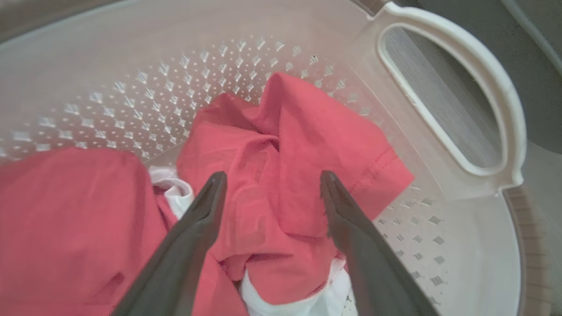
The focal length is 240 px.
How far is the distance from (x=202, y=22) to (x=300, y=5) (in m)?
0.054

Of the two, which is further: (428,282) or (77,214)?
(428,282)

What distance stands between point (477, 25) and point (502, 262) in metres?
0.288

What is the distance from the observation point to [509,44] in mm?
254

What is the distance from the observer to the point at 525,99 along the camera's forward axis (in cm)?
27.2

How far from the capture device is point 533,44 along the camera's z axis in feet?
0.780

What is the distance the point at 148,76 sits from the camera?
4.95 inches

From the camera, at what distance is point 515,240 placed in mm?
117

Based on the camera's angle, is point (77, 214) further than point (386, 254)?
Yes

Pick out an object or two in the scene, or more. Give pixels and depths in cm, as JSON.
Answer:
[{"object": "red clothing", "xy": [287, 143], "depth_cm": 14.2}]

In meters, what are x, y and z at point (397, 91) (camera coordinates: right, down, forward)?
(0.068, -0.039, 0.134)

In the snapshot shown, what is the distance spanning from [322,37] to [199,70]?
0.255 ft

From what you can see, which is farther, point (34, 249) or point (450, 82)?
point (450, 82)

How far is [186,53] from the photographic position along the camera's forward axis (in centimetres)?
12.7

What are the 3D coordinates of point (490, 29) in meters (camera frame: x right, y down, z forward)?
(0.247, -0.152, 0.259)

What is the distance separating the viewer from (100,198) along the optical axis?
0.133 meters

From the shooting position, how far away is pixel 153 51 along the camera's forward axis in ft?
0.378

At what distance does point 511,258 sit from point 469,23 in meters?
0.291
